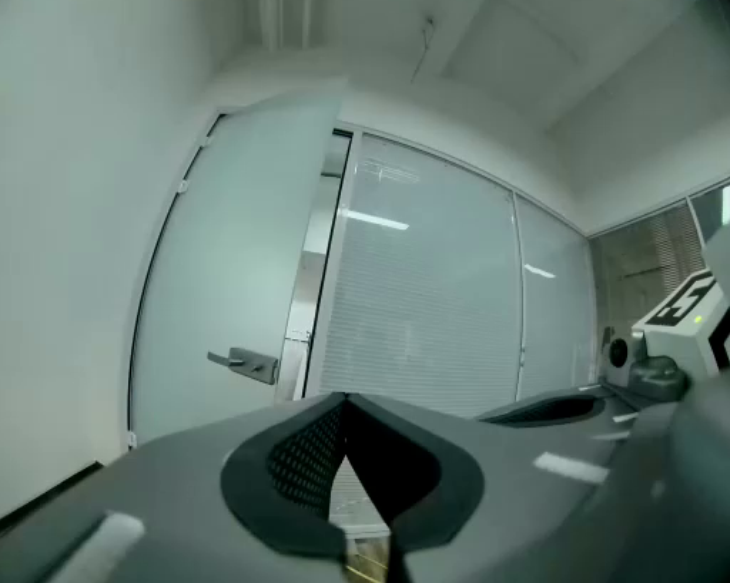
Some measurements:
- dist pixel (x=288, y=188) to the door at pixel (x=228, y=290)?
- Roughly 39.3 cm in a straight line.
